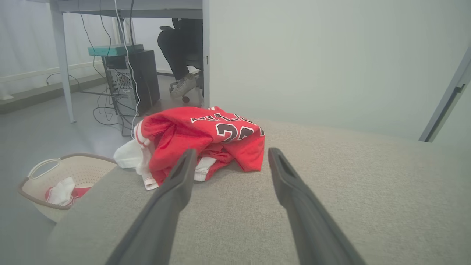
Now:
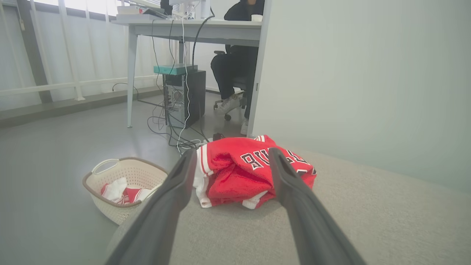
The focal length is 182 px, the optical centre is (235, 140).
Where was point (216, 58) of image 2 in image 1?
[162, 34]
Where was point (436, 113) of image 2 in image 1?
[375, 71]
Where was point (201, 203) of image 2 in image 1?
[146, 185]
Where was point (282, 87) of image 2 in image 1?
[233, 58]
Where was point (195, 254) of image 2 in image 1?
hidden
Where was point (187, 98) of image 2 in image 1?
[134, 80]
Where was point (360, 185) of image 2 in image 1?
[310, 142]
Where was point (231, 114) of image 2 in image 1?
[189, 96]
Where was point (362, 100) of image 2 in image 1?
[310, 64]
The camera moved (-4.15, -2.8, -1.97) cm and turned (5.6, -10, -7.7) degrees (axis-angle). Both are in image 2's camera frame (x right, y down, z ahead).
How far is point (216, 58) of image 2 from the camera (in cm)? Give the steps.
In image 1: (162, 34)
Lens distortion: small
Corrected for the turn = (162, 34) rotated by (-5.6, 10, 7.7) degrees = (211, 55)
Disparity in x = 211 − 216 = -5 px, too small to triangulate
Estimated depth ≈ 156.7 cm
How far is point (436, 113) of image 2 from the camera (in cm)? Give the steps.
In image 1: (375, 71)
Lens distortion: too large to triangulate
Estimated depth ≈ 62.5 cm
